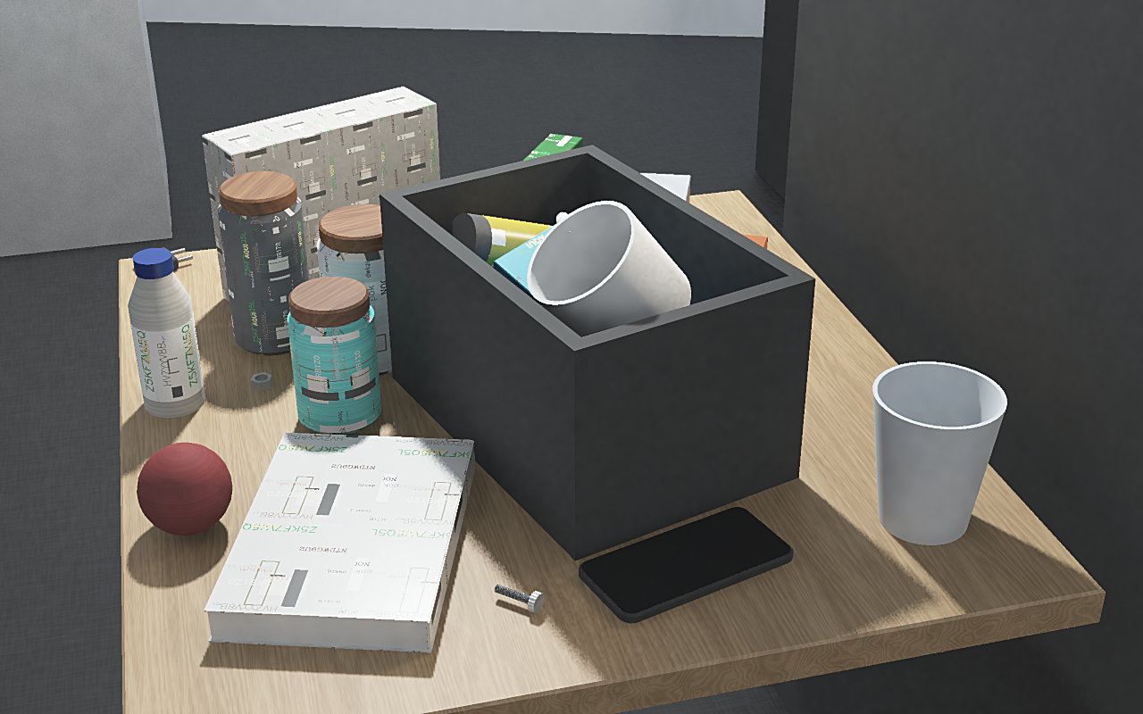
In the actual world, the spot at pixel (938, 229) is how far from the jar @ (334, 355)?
Looks like 0.541 meters.
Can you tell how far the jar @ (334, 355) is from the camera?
The depth is 1.168 meters.
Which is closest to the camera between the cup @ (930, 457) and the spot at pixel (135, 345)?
Pretty sure it's the cup @ (930, 457).
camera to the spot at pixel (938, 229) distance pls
Roughly 1.329 meters.
